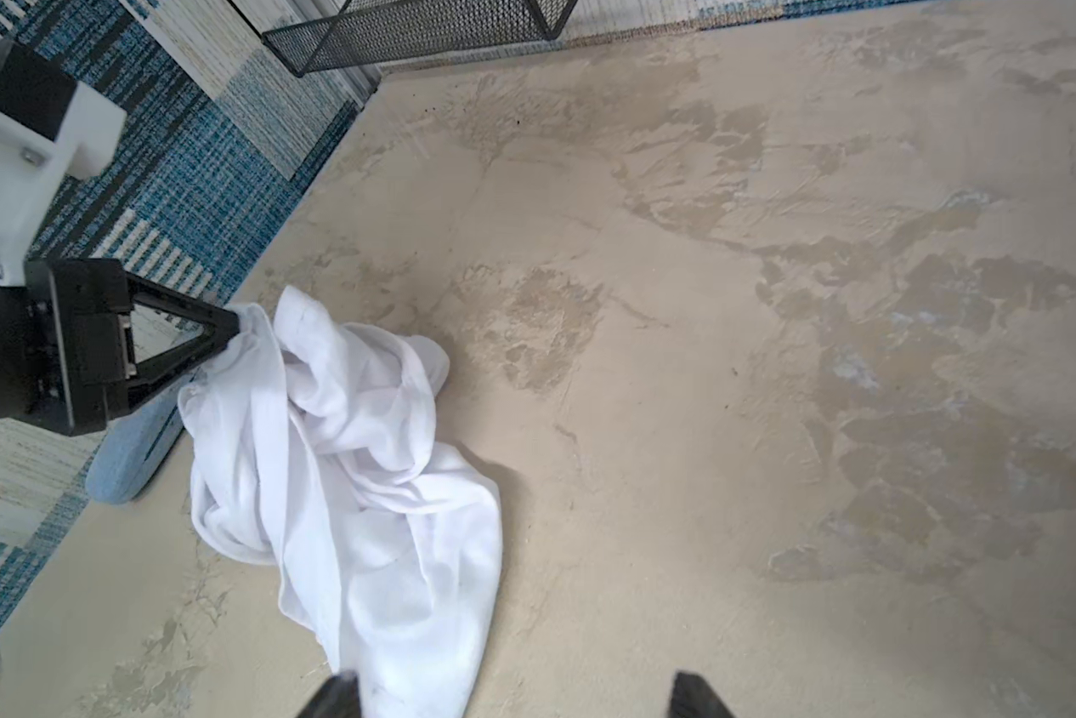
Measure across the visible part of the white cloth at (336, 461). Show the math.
Physical span ≈ 20.4 cm
Edges: (234, 338), (485, 640)
Span in pixels = √((485 − 234)² + (640 − 338)²) = 393 px
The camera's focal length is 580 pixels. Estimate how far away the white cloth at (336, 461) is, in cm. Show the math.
Distance from the camera = focal length × physical span ÷ span in pixels = 580 × 20.4 ÷ 393 = 30.1 cm
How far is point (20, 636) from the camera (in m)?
0.49
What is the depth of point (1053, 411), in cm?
22.5
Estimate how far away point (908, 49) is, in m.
0.34
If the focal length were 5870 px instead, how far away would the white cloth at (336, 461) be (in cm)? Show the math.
Distance from the camera = focal length × physical span ÷ span in pixels = 5870 × 20.4 ÷ 393 = 304.7 cm
